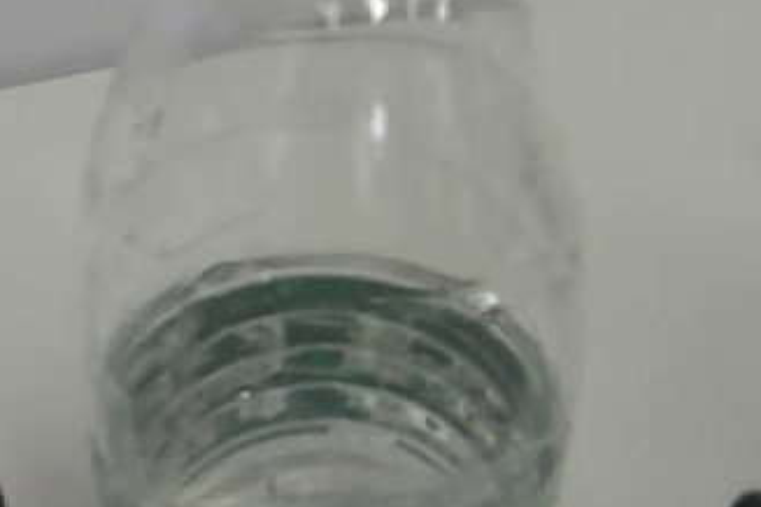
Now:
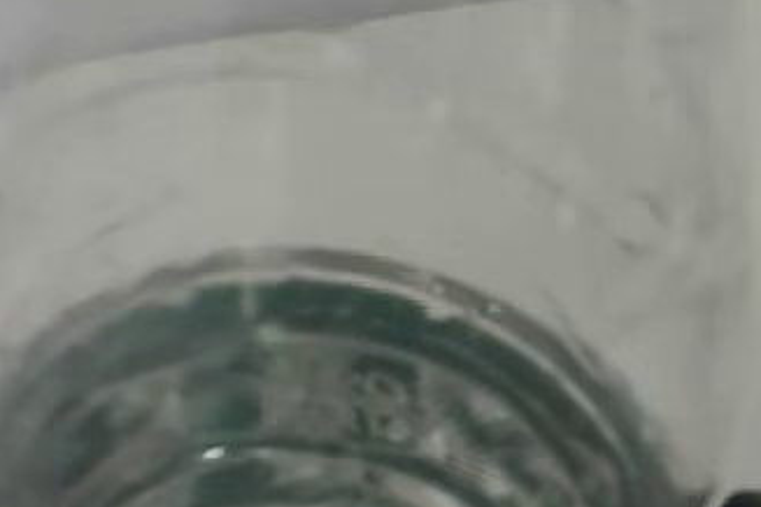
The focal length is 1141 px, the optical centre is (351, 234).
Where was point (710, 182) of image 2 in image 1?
[634, 153]
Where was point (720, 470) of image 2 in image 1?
[624, 384]
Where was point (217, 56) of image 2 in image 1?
[209, 64]
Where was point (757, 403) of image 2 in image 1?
[658, 331]
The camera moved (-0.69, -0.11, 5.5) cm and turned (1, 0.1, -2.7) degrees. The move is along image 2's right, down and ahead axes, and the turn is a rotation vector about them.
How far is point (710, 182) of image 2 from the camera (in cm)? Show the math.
Same point in image 1: (634, 153)
Lens distortion: small
With the camera's turn undone = (634, 153) rotated by (-1, -0.1, 2.7) degrees = (635, 186)
Shift in x = 635 - 710 = -75 px
Pixels from centre = 635 - 351 = 284 px
Depth = (focal length * move right - pixels from centre * move ahead) / shift = (1141 * (-0.69) - 284 * 5.5) / (-75) = (-787.29 - 1562) / (-75) = -2349.29 / (-75) = 31.3 cm
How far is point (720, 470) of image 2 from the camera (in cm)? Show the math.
Same point in image 1: (624, 384)
Lens distortion: small
With the camera's turn undone = (624, 384) rotated by (-1, -0.1, 2.7) degrees = (615, 417)
Shift in x = 615 - 720 = -105 px
Pixels from centre = 615 - 351 = 264 px
Depth = (focal length * move right - pixels from centre * move ahead) / shift = (1141 * (-0.69) - 264 * 5.5) / (-105) = (-787.29 - 1452) / (-105) = -2239.29 / (-105) = 21.3 cm
